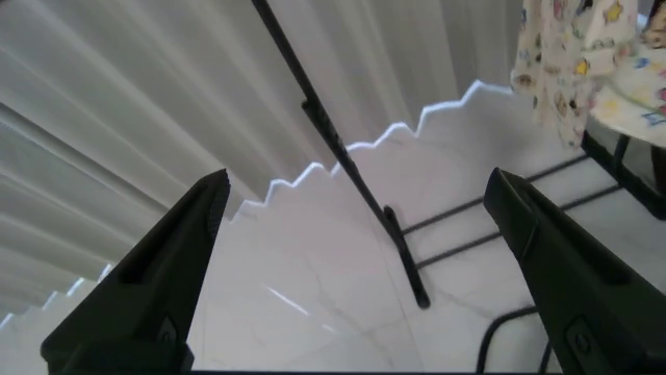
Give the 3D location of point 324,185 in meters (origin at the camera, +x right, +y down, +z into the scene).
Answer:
(-0.042, -0.015, 1.583)

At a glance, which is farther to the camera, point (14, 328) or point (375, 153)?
point (14, 328)

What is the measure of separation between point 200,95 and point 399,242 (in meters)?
0.894

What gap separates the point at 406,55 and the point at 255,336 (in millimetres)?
1243

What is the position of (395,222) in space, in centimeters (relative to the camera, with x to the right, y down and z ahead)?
(24.3, 12.8, 131.0)

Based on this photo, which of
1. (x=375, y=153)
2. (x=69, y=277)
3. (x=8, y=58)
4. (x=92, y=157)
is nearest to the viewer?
(x=8, y=58)

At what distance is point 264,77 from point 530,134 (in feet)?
3.384

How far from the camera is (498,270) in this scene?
3.506ft

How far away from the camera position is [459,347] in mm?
993

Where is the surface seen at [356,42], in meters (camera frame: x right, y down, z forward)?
(0.085, -0.540, 1.235)

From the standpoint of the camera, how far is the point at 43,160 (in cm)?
125.9

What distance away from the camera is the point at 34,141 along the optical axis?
3.860ft

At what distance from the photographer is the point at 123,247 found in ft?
5.764

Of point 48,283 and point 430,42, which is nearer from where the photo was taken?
point 430,42

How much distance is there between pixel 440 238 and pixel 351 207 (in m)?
0.402

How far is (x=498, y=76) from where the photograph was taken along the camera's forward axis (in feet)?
4.757

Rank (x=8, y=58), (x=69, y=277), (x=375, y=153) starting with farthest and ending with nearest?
(x=69, y=277) > (x=375, y=153) > (x=8, y=58)

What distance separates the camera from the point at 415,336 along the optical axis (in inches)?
41.66

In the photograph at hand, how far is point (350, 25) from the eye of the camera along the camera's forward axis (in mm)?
1185

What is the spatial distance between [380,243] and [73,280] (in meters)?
1.769

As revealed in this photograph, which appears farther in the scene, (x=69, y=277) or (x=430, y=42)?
(x=69, y=277)

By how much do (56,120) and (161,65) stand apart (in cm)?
41.7

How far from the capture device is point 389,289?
1180mm
